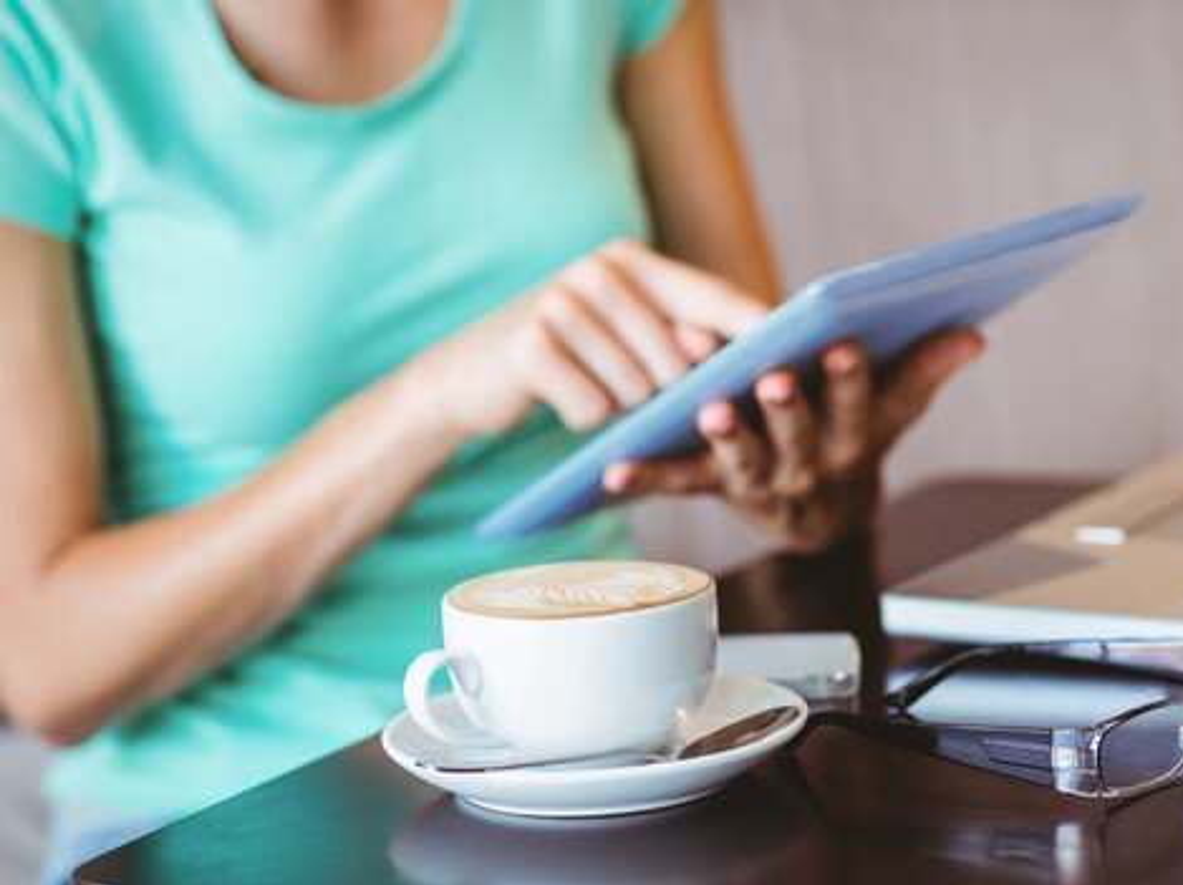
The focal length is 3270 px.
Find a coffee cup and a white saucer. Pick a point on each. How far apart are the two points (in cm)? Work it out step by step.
Coffee cup: at (571, 656), depth ~ 105.9 cm
White saucer: at (609, 777), depth ~ 106.3 cm
Gap in the image plane ~ 4.1 cm
Depth gap = 106.3 - 105.9 = 0.4 cm
Straight-line distance = sqrt(gap in the image plane**2 + depth gap**2) = sqrt(4.1**2 + 0.4**2) = 4.1 cm
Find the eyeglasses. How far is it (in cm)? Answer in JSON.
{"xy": [1111, 742], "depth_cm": 112.8}
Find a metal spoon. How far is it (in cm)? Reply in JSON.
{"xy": [634, 760], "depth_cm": 109.2}
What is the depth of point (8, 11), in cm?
148.7
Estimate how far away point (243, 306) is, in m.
1.541
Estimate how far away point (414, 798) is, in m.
1.129
